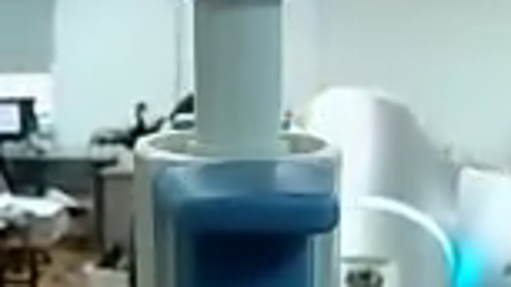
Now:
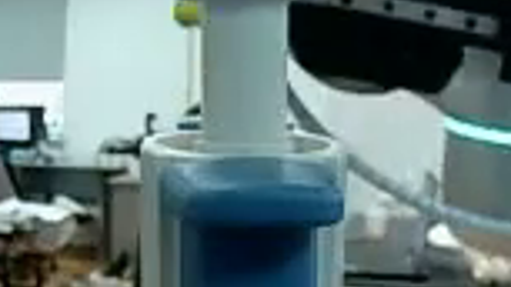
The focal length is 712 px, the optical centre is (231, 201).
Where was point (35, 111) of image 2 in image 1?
[25, 103]
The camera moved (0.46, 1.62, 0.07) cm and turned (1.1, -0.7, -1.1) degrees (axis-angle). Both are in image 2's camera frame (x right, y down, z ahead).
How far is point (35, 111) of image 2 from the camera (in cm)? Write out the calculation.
Same point in image 1: (25, 103)
Lens distortion: too large to triangulate
Depth ≈ 554.5 cm
